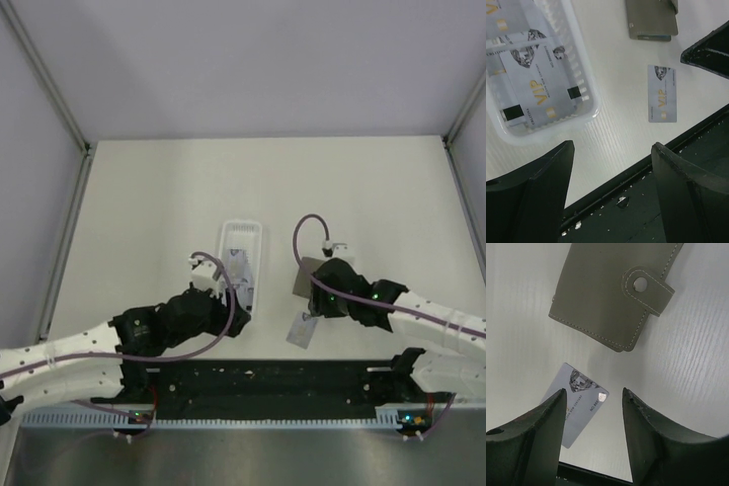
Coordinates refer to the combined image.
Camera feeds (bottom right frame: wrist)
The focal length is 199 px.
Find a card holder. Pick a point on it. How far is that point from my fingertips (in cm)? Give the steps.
Where the fingertips would meet: at (594, 393), depth ≈ 14.9 cm
Card holder: at (609, 298), depth ≈ 15.1 cm
Ahead = object depth − fingertip depth = 15.1 − 14.9 = 0.2 cm
Right of the fingertips ≈ 1.2 cm
Down from the fingertips ≈ -7.1 cm
Straight-line distance = √(ahead² + right² + down²) = √(0.2² + 1.2² + (-7.1)²) = 7.2 cm
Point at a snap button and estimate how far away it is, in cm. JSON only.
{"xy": [641, 284], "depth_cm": 12.8}
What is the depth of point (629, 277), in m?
0.125
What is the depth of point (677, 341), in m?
0.164
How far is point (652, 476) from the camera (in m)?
0.071
